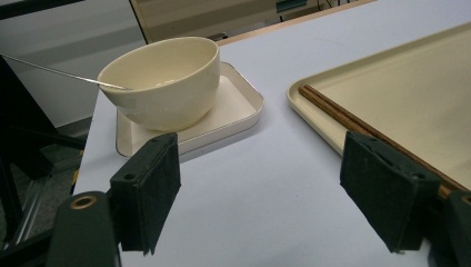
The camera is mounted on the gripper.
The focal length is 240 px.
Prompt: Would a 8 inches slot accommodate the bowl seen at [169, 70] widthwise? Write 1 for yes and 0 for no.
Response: 1

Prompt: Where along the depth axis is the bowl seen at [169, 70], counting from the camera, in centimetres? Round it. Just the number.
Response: 29

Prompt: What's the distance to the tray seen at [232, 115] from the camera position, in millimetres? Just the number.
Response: 258

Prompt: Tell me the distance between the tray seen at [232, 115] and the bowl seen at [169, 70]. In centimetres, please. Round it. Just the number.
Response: 10

